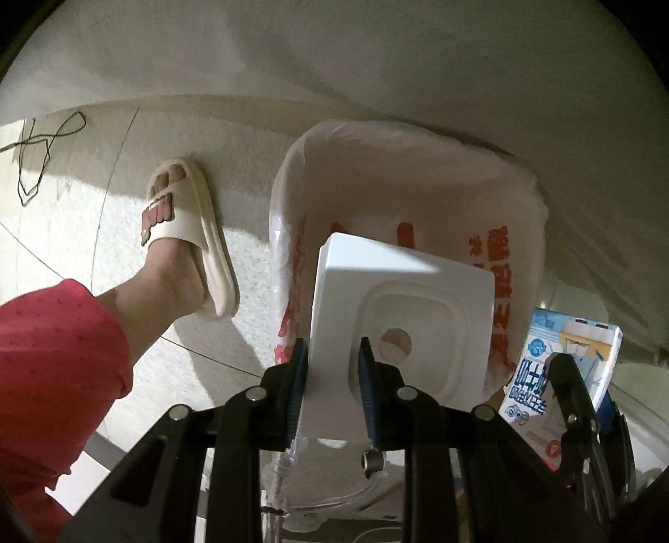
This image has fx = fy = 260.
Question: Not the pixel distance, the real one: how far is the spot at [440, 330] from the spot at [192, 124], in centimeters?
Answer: It comes to 45.8 centimeters.

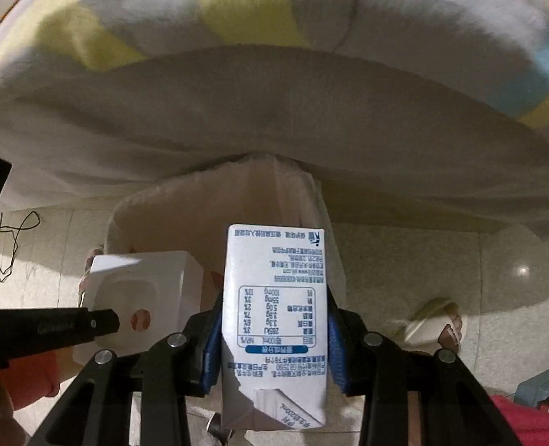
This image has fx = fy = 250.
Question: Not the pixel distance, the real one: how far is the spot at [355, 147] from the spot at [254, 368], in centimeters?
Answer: It comes to 16.6 centimeters.

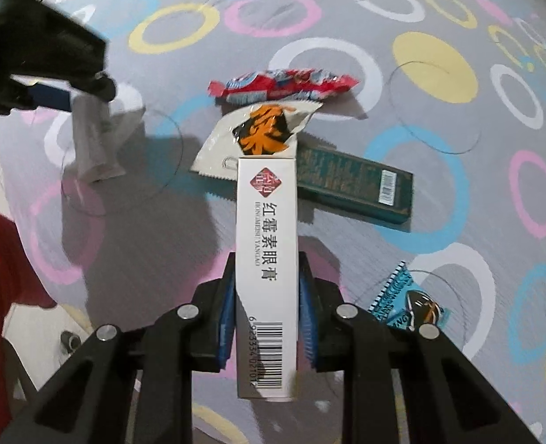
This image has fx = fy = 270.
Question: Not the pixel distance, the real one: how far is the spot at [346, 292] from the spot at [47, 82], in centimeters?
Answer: It comes to 40.7 centimeters.

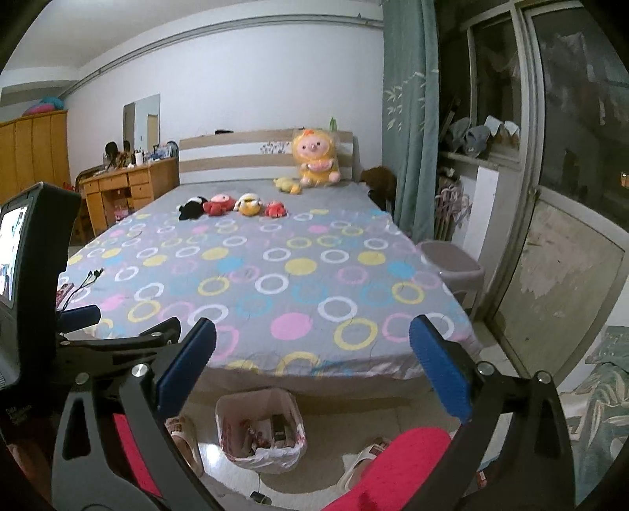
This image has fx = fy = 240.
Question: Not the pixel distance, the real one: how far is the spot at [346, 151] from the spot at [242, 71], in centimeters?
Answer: It comes to 137.4 centimeters.

